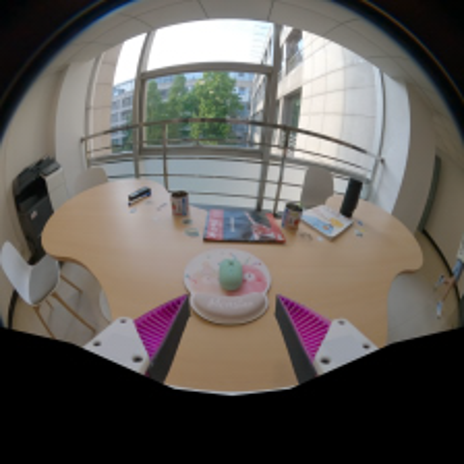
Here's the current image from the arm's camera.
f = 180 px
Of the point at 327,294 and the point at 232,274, the point at 327,294 is lower.
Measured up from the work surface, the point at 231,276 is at 41 millimetres.
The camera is 367 millimetres above the work surface.
